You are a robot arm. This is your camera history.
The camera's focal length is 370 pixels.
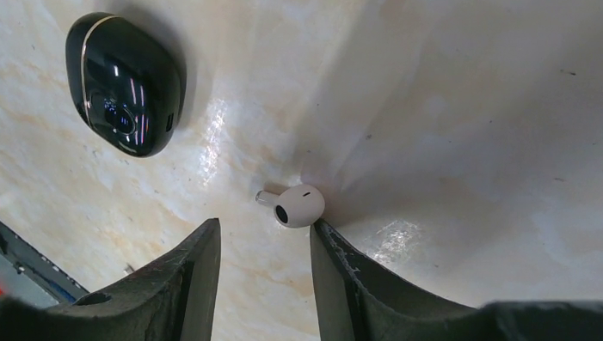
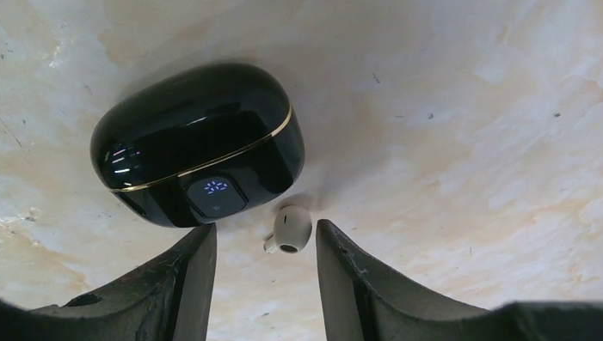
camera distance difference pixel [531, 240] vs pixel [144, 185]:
146 millimetres
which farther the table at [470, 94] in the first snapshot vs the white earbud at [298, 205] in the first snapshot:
the white earbud
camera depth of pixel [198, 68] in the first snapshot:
131 millimetres
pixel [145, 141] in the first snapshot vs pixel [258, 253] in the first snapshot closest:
pixel [145, 141] in the first snapshot
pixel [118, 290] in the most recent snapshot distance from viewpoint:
75 millimetres
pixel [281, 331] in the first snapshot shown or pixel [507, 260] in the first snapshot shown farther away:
pixel [281, 331] in the first snapshot shown
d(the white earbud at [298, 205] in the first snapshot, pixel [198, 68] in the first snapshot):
62 millimetres
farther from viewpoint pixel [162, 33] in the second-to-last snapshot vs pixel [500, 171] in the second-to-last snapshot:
pixel [162, 33] in the second-to-last snapshot
